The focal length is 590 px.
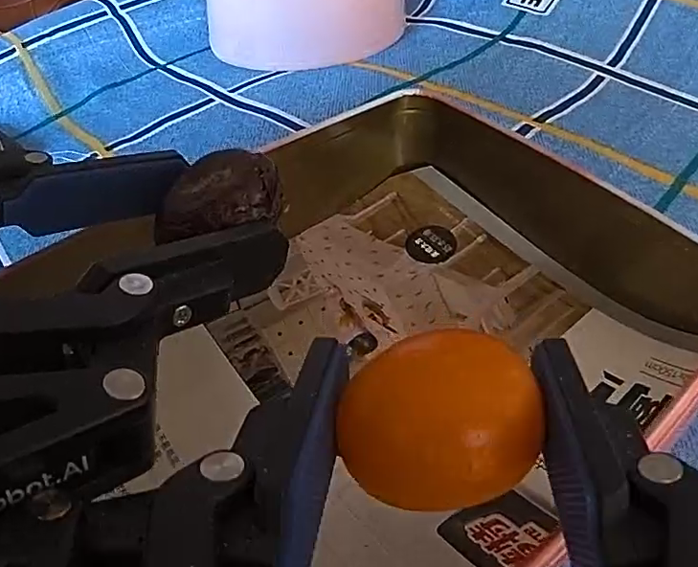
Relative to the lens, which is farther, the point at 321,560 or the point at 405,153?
the point at 405,153

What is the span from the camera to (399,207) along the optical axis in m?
0.233

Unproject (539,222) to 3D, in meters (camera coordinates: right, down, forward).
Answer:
(0.068, -0.021, 0.201)

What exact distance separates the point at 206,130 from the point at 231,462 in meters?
0.242

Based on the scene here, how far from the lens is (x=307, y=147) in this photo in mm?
204

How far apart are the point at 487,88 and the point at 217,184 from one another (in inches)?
8.20

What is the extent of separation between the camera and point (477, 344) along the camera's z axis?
4.11 inches

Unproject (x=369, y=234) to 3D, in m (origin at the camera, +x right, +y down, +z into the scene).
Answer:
(0.008, -0.019, 0.227)

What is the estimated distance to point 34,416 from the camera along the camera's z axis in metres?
0.081

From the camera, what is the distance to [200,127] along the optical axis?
296mm

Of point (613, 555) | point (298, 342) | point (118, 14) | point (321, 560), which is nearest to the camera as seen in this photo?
point (613, 555)

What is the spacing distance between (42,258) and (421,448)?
129mm

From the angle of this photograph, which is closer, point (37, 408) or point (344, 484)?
point (37, 408)

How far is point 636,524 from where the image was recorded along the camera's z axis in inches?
2.63

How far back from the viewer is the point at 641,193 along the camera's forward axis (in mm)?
229

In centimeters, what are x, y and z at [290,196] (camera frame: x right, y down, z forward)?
(-2.2, -3.1, 21.5)

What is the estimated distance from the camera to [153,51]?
377 mm

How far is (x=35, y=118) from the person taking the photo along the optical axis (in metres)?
0.326

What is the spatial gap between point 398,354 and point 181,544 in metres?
0.054

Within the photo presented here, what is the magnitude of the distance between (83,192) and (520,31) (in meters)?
0.299

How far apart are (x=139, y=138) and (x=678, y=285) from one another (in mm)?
264

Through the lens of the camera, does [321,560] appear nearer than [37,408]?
No

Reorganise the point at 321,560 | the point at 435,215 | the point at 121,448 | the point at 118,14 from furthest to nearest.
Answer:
1. the point at 118,14
2. the point at 435,215
3. the point at 321,560
4. the point at 121,448
